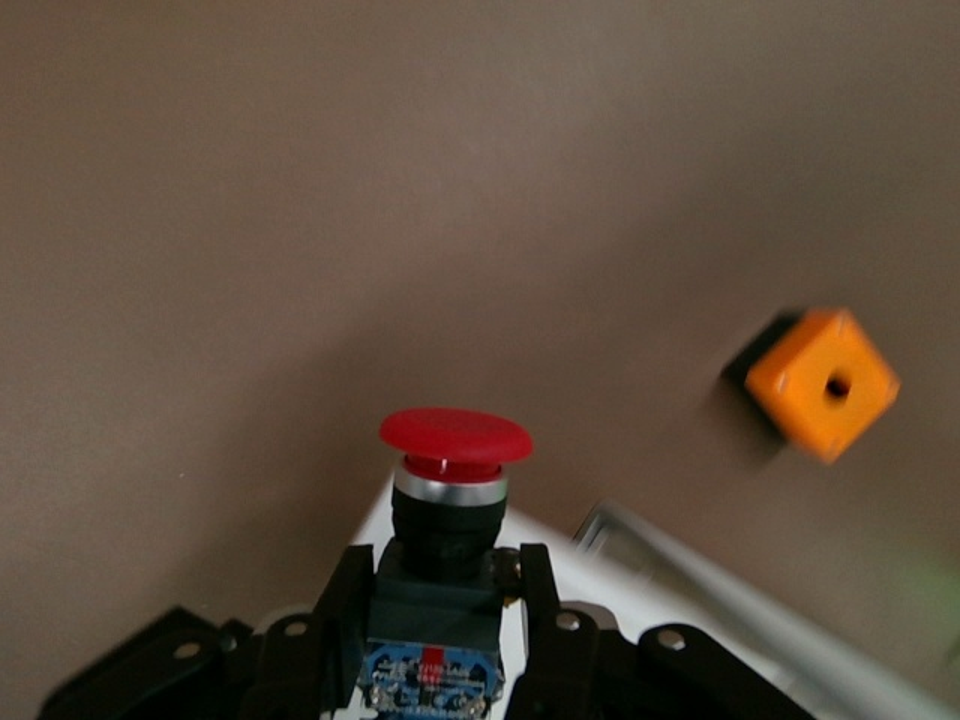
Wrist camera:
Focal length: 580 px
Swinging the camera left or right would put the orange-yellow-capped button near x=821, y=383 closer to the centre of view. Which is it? right
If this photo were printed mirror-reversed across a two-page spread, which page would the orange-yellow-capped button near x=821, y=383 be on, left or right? left
